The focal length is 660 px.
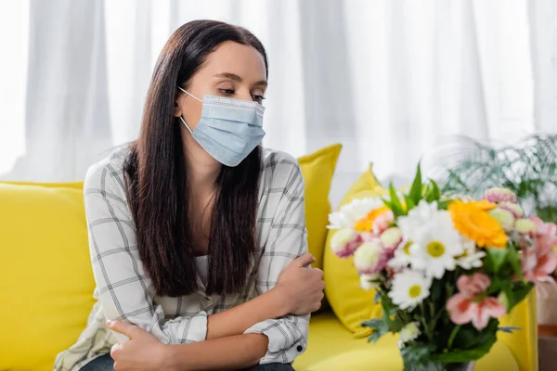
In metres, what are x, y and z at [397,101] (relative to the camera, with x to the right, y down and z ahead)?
(0.45, -0.31, 2.47)

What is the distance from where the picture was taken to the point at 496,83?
8.14 feet

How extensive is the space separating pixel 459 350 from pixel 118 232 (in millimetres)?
803

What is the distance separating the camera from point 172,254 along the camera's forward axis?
1.43 m

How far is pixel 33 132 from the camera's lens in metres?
2.32

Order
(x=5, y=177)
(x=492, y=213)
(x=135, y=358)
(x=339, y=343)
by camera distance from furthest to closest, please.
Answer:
(x=5, y=177), (x=339, y=343), (x=135, y=358), (x=492, y=213)

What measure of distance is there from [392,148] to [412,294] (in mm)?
1669

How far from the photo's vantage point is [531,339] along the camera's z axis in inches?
59.7

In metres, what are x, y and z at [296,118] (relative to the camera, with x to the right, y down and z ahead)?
(0.07, -0.25, 2.46)

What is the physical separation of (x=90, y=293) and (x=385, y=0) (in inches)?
59.4

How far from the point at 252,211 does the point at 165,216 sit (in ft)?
0.64

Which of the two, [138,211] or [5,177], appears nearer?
[138,211]

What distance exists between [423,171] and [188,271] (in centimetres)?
127

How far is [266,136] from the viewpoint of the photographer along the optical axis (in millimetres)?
2453

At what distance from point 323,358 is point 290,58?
1233 mm

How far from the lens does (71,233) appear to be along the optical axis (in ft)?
5.76

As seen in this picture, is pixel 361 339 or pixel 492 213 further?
pixel 361 339

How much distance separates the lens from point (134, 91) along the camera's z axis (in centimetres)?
238

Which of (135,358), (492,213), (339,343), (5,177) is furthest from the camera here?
(5,177)

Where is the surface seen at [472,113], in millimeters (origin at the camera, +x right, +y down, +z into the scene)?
(723, -267, 2463)

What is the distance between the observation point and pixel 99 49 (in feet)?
7.79

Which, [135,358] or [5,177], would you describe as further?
[5,177]

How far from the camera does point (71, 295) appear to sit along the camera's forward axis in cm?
171
